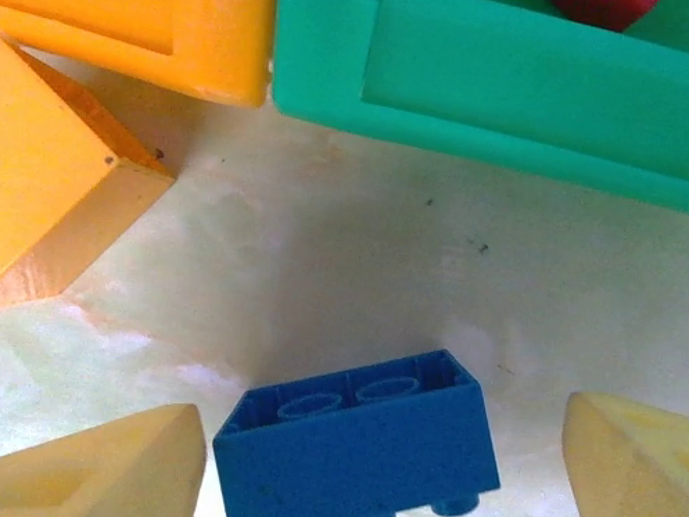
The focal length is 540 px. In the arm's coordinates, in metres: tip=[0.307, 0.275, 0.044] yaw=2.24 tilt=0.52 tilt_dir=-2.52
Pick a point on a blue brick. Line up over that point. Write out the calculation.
Blue brick: at (355, 447)
Where the gripper would land: (382, 420)
Offset right in the image ~ -0.005 m
Offset up in the image ~ -0.005 m
Image right, in the arm's axes = (cos(yaw), sin(yaw)) = (cos(2.24), sin(2.24)) = (-0.620, 0.784)
Image up, in the arm's axes = (-sin(yaw), cos(yaw)) = (-0.784, -0.620)
Move = offset right * image right + offset up * image up = -0.005 * (-0.620, 0.784) + (-0.005) * (-0.784, -0.620) = (0.007, -0.001) m
Target = tip + move = (0.307, 0.275) + (0.007, -0.001) = (0.314, 0.274) m
Length of the move = sqrt(0.007**2 + (-0.001)**2) = 0.007 m
Lined up already (within 0.02 m)? 0.007 < 0.02, so yes
